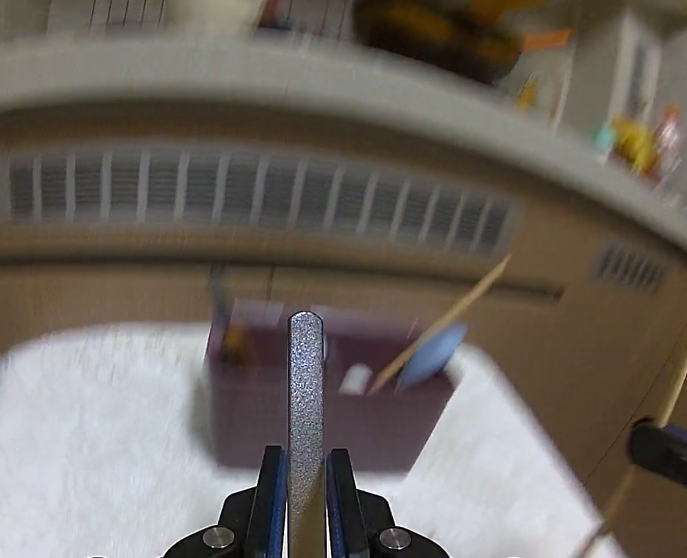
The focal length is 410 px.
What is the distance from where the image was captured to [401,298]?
0.49 meters

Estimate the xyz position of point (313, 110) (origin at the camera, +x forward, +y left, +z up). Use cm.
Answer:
(36.6, 2.5, 16.2)

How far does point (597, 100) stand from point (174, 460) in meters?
1.27

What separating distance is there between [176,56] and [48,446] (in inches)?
13.78

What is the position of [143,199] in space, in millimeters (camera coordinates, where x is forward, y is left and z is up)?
(352, 187, 83)

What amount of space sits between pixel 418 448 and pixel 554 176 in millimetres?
383

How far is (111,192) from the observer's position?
0.34 meters

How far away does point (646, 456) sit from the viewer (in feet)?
0.41

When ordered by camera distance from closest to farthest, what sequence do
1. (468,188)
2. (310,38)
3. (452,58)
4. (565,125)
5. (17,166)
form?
(17,166) < (468,188) < (452,58) < (310,38) < (565,125)

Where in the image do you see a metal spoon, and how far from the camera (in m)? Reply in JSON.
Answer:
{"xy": [306, 407], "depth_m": 0.121}

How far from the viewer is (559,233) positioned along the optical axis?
516 mm

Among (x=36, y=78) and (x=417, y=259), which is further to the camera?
(x=417, y=259)

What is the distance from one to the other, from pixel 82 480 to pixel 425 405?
0.906 feet

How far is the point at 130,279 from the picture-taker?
1.263 ft

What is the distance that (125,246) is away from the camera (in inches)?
14.43

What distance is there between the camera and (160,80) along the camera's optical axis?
29.2cm

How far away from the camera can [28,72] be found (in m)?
0.24

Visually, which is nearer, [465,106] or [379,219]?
[465,106]
